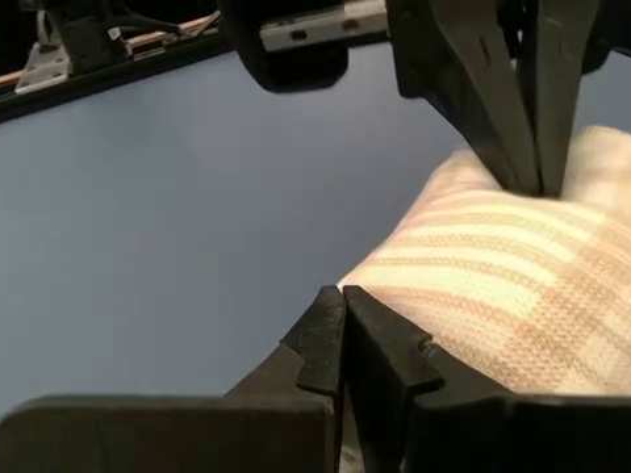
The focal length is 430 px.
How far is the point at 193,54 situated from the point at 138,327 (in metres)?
0.29

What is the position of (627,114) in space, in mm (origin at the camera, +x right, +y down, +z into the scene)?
(168, -65, 231)

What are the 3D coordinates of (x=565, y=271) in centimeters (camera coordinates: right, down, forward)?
(5.5, 0.8, 9.4)

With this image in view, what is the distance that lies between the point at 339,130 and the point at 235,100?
90 millimetres

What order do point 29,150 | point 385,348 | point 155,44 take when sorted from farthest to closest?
point 155,44
point 29,150
point 385,348

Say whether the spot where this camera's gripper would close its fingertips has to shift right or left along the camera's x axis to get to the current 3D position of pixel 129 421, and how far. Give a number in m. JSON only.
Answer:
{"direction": "left", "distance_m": 0.022}

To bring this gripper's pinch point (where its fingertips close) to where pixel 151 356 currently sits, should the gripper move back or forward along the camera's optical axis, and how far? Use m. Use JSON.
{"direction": "forward", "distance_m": 0.049}

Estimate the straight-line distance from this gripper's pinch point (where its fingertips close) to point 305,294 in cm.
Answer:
6.3

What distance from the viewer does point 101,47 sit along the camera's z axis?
1.276ft

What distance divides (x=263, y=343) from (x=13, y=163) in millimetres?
235

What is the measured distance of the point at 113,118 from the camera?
0.998 feet

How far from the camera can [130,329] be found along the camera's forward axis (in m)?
0.17

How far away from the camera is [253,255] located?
7.49 inches

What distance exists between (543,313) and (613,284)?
0.062 ft

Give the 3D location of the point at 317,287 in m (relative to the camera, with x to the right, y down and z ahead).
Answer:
(0.001, 0.021, 0.173)

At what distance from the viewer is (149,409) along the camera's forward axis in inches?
1.32

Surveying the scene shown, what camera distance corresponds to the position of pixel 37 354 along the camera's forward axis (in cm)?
16.6

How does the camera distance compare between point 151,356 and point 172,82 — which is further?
point 172,82

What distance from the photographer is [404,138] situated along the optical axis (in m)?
0.24

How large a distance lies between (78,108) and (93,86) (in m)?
0.04

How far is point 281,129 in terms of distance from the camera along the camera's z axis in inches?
10.43

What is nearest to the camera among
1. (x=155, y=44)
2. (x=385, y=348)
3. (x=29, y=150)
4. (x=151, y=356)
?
(x=385, y=348)

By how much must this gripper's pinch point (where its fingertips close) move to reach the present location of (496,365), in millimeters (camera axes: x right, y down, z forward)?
(28, 5, -26)

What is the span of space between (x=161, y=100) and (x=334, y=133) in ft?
0.48

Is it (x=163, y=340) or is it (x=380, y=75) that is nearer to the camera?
(x=163, y=340)

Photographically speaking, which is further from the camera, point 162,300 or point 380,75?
point 380,75

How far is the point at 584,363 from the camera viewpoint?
3.28 inches
